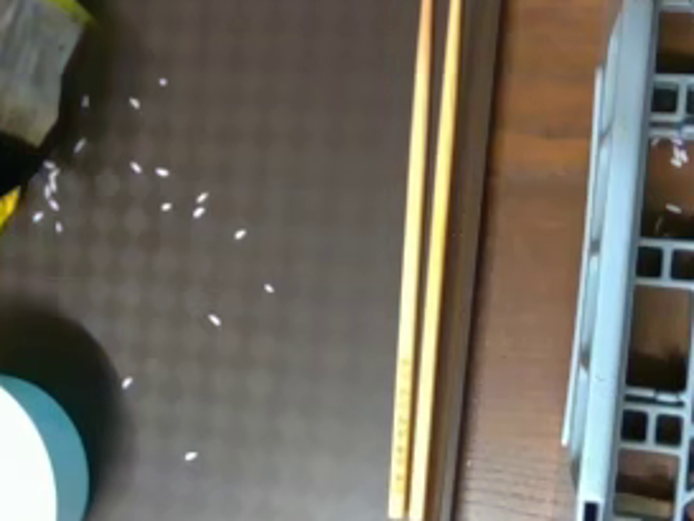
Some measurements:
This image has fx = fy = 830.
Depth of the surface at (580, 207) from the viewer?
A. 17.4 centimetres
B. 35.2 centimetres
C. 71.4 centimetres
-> B.
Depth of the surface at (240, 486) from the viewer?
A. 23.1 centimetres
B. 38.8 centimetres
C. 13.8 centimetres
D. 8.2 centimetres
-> B.
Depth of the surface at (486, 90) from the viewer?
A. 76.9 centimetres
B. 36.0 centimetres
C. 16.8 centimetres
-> B.
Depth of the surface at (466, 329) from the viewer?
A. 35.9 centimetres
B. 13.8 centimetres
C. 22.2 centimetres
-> A.
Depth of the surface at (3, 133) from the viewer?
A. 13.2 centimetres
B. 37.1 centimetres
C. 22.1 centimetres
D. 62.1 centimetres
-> B.
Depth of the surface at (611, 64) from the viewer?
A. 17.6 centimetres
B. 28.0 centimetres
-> B.
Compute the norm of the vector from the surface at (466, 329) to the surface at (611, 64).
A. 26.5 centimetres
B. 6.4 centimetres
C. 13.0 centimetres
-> C.
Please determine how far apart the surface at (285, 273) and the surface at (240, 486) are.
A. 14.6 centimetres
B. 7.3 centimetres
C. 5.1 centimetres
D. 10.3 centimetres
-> D.
